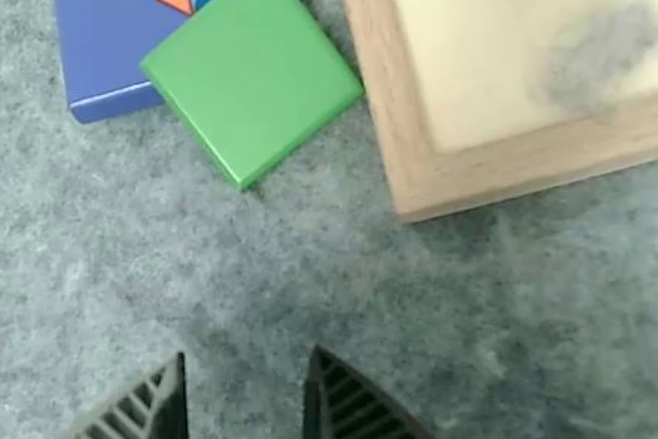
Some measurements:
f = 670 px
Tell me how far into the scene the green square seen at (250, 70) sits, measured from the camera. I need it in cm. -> Around 14.3 cm.
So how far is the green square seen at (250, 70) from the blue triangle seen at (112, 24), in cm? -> Approximately 4.1 cm.
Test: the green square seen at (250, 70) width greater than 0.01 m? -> Yes
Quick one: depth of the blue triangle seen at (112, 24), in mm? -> It's 160 mm away.
